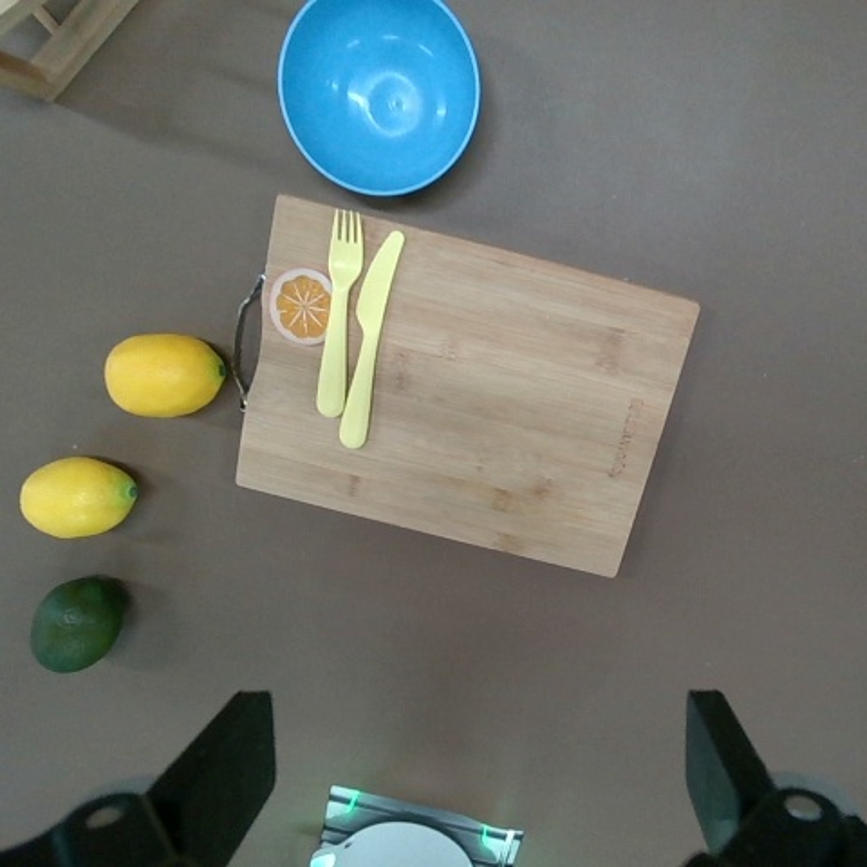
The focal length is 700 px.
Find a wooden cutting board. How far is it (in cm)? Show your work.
Position in the image: (504, 407)
Endpoints: (261, 340), (657, 439)
Size in the image = sqrt((657 - 261)^2 + (439 - 340)^2) = 408 px
Physical size: about 32.3 cm
Depth = focal length * physical size / size in the image = 700 * 32.3 / 408 = 55.4 cm
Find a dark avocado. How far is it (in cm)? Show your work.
Position in the image: (78, 624)
Endpoints: (69, 673), (85, 578)
Size in the image = sqrt((85 - 69)^2 + (673 - 578)^2) = 96 px
Physical size: about 7.8 cm
Depth = focal length * physical size / size in the image = 700 * 7.8 / 96 = 56.9 cm
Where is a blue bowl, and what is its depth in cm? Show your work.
Position in the image: (380, 93)
Endpoints: (279, 99), (481, 99)
Size in the image = 481 - 279 = 202 px
Physical size: about 13.6 cm
Depth = focal length * physical size / size in the image = 700 * 13.6 / 202 = 47.1 cm
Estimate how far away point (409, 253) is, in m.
0.529
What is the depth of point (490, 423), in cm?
56.3
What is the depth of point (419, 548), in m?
0.601
